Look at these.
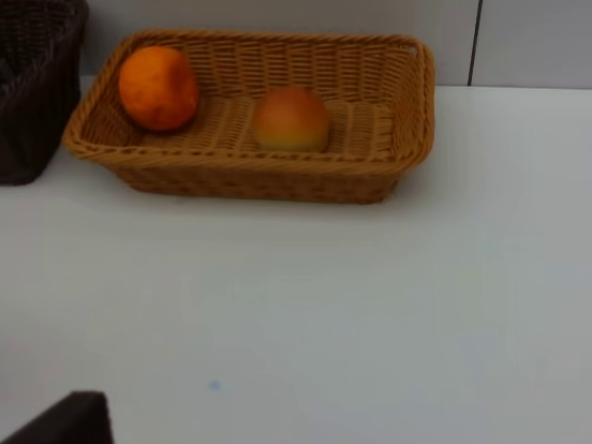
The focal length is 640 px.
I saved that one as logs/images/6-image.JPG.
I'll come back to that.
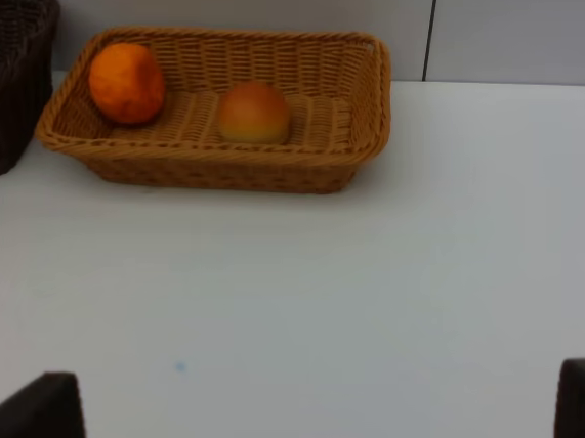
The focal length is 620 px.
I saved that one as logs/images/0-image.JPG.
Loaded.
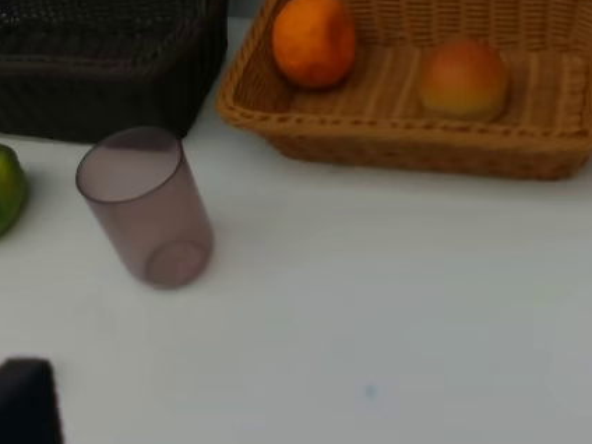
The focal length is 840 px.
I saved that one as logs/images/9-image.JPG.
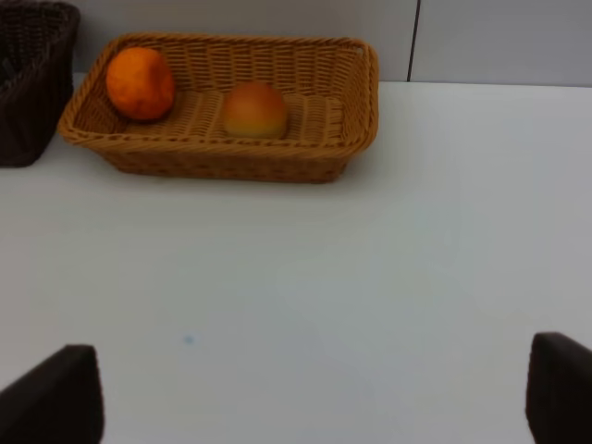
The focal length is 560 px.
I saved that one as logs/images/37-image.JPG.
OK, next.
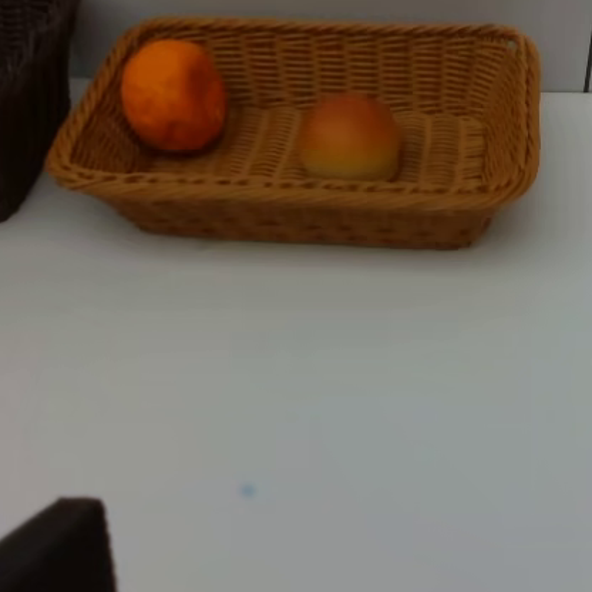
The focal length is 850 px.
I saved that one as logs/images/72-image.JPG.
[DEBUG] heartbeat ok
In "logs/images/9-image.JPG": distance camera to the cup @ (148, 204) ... 0.517m
